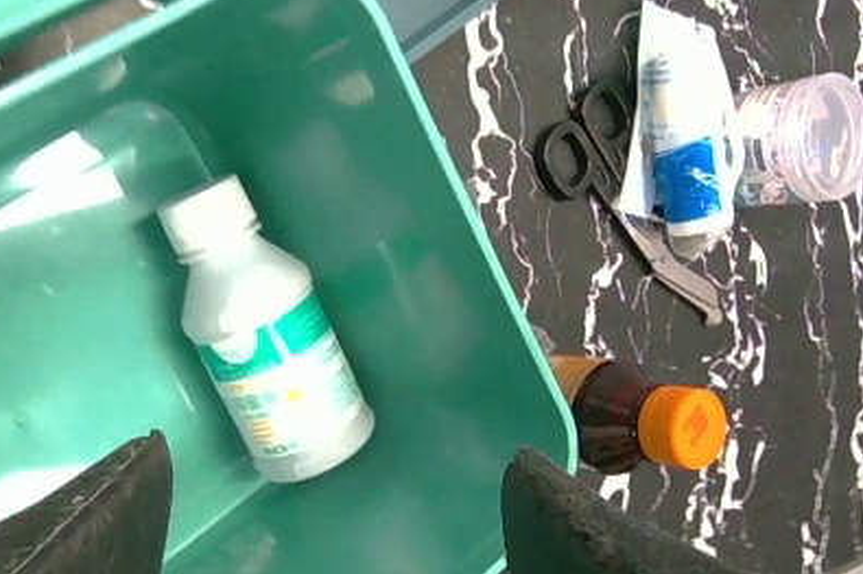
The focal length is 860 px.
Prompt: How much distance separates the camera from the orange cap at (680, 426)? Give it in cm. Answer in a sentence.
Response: The orange cap at (680, 426) sits 29.4 cm from the camera.

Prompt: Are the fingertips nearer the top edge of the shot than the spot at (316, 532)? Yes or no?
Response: Yes.

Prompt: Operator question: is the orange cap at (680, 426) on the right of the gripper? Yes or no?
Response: yes

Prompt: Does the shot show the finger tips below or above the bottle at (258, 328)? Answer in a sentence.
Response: In the shot, the finger tips are below the bottle at (258, 328).

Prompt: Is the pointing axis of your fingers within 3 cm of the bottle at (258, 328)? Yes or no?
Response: no

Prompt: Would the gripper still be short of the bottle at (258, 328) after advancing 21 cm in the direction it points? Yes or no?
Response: no

